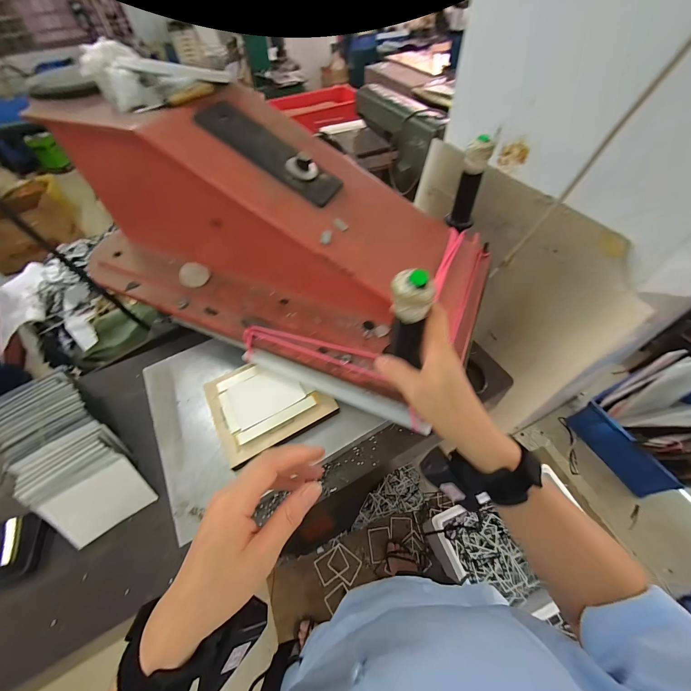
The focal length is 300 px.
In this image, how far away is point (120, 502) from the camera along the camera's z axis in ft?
1.377

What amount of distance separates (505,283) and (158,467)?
0.758m

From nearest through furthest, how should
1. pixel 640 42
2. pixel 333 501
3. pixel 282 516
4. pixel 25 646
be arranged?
pixel 282 516 → pixel 25 646 → pixel 640 42 → pixel 333 501

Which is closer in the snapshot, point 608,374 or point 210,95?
point 210,95

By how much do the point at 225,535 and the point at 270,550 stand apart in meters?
0.035

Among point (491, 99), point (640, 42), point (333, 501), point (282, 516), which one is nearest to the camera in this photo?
point (282, 516)

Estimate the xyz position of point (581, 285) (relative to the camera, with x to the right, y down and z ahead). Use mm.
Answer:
(451, -115, 573)

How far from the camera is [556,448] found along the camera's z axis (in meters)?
1.402

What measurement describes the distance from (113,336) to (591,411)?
1.938m

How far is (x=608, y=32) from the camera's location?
416mm

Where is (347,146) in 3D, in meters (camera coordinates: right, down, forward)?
(0.007, -0.880, 1.322)

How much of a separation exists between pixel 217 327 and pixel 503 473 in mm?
442

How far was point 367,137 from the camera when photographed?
1347mm

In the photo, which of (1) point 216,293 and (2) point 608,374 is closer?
(1) point 216,293

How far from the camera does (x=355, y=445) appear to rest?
0.475m

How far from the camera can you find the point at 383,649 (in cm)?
25.0

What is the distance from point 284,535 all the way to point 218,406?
303 mm

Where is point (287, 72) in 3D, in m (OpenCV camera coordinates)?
(-0.426, -1.996, 2.191)

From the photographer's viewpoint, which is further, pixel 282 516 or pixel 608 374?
pixel 608 374

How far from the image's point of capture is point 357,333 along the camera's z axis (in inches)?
17.41

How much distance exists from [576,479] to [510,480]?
1.490 meters

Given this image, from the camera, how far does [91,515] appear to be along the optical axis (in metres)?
0.403

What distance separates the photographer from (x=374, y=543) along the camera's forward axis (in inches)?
44.66
